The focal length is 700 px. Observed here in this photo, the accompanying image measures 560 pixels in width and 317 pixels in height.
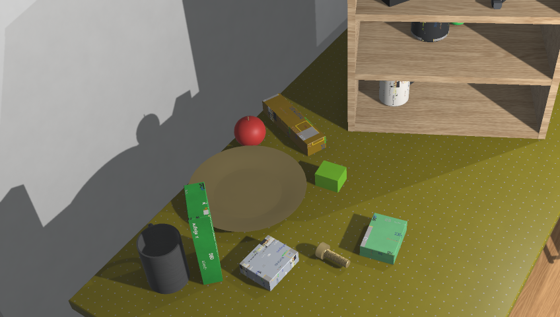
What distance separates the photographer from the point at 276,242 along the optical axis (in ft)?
4.441

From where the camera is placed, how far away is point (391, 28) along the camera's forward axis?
5.298 feet

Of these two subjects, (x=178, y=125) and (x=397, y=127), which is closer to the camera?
(x=397, y=127)

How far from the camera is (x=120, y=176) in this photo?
1.855 m

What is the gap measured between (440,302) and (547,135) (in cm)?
52.5

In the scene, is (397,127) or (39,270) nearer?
(397,127)

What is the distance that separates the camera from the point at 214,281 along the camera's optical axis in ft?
4.345

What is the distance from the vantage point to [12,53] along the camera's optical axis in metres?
1.425

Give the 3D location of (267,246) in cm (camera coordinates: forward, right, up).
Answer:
(134.8, -2.3, -16.8)

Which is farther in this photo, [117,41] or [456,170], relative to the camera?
[117,41]

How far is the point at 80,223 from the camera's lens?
1.787m

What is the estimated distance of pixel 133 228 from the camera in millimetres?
1985

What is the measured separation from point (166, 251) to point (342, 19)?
1.528 meters

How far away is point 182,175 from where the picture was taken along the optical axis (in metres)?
2.099

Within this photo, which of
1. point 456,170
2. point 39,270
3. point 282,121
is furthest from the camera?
point 39,270

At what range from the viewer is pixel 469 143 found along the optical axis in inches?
61.29

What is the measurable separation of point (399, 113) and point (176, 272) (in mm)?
654

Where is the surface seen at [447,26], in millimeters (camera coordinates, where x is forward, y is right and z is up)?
(1549, 369, 291)

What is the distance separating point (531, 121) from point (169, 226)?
0.842m

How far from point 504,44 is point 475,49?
0.213 feet

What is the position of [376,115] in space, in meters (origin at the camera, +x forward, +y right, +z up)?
(1.623, 0.224, 0.098)

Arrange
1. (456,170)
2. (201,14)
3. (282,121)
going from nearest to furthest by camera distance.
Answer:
(456,170) → (282,121) → (201,14)

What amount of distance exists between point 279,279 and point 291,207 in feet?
0.563
